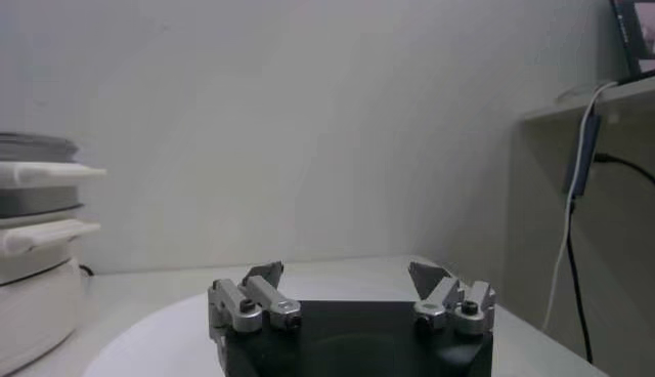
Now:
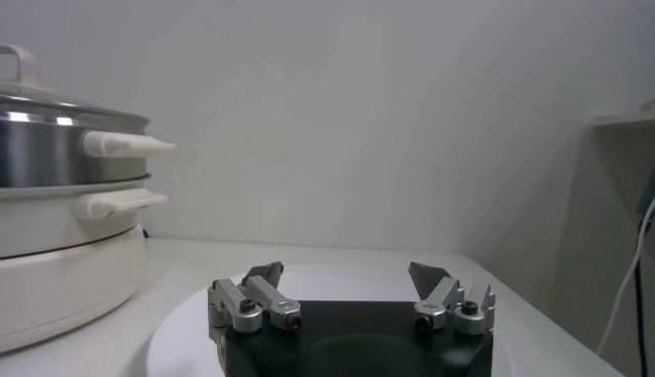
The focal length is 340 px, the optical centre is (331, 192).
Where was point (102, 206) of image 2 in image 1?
[20, 240]
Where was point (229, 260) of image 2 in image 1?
[180, 288]
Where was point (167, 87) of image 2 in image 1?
[101, 115]
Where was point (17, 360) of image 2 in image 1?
out of view
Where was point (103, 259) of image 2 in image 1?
[27, 300]
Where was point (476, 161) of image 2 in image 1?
[419, 163]
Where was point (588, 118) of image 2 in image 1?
[514, 115]
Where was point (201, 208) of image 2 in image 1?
[148, 237]
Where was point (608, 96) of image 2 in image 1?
[528, 94]
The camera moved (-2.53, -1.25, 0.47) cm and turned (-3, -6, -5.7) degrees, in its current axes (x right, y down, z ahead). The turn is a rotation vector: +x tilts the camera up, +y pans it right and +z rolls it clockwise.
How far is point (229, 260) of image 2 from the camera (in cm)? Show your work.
In image 1: (180, 288)
Lens distortion: small
With the camera's turn undone = (180, 288) rotated by (3, 6, 5.7) degrees = (215, 253)
Shift in x = 215 - 229 = -14 px
Pixels from centre = 215 - 331 = -116 px
Depth = (focal length * move right - pixels from centre * move ahead) / shift = (340 * (-2.53) - (-116) * 0.47) / (-14) = (-860.2 - (-54.52)) / (-14) = -805.68 / (-14) = 57.5 cm
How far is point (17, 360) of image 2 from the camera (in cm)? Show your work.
In image 1: out of view, so can't triangulate
Depth by eye ~ 28.4 cm
